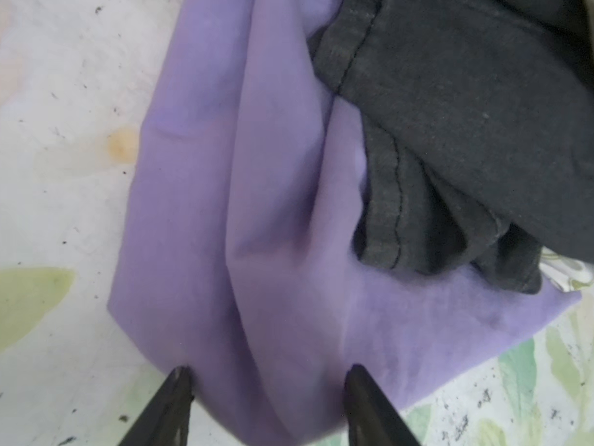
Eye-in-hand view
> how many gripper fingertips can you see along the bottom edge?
two fingertips
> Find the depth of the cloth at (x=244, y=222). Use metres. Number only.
0.095
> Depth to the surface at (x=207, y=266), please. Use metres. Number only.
0.100
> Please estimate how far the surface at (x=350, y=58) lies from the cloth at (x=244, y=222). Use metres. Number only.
0.071
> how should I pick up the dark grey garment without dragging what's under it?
Pinch one of its raised folds and lift slowly straight up.
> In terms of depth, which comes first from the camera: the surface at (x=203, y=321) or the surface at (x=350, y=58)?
surface at (x=203, y=321)
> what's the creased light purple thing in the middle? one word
cloth
